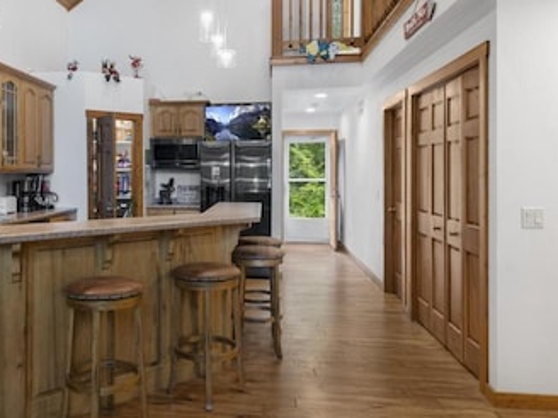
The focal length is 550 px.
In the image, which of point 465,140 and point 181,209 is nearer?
point 465,140

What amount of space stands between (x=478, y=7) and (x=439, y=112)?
1.17 m

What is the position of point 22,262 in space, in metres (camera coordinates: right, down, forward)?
(-1.30, 0.27, 2.62)

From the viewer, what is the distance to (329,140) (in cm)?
1150

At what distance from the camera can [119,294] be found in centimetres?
259

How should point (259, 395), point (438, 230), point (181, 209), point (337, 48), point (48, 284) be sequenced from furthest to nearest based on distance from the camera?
point (181, 209), point (337, 48), point (438, 230), point (259, 395), point (48, 284)

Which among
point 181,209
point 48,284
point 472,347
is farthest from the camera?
point 181,209

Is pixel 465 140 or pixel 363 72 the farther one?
pixel 363 72

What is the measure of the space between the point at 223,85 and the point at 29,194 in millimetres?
3341

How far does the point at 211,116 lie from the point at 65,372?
547cm

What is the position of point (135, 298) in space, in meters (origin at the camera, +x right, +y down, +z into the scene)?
(-0.72, 0.45, 2.67)

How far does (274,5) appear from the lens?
656 centimetres

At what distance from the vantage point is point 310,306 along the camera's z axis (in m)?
5.87

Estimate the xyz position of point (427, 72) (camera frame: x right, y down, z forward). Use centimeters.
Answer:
(119, -112, 484)

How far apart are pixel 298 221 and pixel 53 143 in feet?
20.4

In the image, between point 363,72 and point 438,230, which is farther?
point 363,72

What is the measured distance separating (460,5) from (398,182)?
9.83ft

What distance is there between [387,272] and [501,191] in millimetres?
3333

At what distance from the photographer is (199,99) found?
25.8 feet

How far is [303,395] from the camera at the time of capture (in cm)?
339

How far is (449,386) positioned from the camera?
3.67 metres

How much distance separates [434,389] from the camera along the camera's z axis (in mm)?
3602

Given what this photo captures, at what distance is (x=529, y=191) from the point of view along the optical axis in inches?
134
